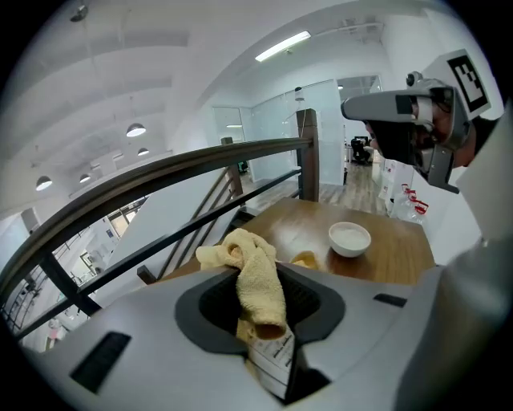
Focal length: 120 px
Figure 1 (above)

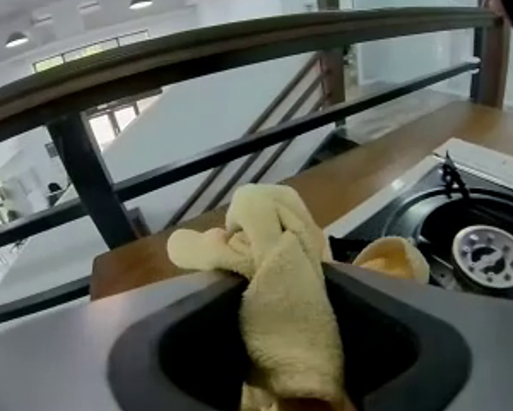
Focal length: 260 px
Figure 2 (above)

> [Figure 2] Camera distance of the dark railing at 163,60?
Its depth is about 1.2 ft.
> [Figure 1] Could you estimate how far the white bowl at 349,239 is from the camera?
That's 0.8 ft.
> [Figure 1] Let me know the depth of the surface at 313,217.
About 1.3 ft.
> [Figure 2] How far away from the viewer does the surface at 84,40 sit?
Its depth is about 14.1 ft.
